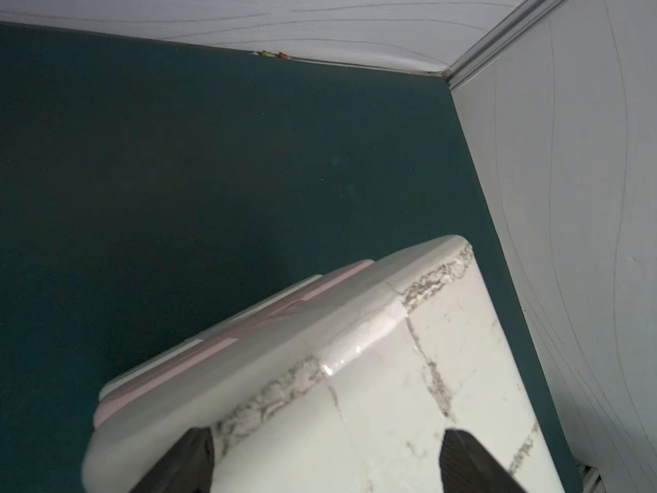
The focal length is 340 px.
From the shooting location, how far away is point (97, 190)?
302 millimetres

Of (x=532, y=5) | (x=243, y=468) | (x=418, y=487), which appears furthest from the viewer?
(x=532, y=5)

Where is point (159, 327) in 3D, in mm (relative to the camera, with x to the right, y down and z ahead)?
(-151, 68, 300)

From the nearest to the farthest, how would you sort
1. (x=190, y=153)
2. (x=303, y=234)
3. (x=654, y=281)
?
1. (x=190, y=153)
2. (x=303, y=234)
3. (x=654, y=281)

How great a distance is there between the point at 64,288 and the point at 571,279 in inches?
27.82

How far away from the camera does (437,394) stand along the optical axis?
156 mm

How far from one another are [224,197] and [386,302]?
25.5 centimetres

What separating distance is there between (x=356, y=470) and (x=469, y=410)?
71 mm

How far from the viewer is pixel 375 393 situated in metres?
0.138

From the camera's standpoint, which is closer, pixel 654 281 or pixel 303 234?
pixel 303 234

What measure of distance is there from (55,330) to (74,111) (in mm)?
181

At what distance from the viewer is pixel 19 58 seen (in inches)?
11.73

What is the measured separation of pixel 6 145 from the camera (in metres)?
0.277

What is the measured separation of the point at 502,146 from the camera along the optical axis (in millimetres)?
644

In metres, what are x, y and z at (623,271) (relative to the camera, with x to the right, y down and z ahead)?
(0.455, 0.037, 0.520)

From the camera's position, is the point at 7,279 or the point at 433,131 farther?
the point at 433,131

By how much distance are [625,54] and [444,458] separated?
0.620 metres

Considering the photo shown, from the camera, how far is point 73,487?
24.4cm

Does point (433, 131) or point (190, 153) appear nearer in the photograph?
point (190, 153)

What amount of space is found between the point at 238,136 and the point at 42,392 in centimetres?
28.0

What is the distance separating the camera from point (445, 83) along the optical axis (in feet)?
2.098

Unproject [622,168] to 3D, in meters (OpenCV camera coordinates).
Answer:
(0.432, -0.106, 0.502)

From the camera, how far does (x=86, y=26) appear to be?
0.327 m
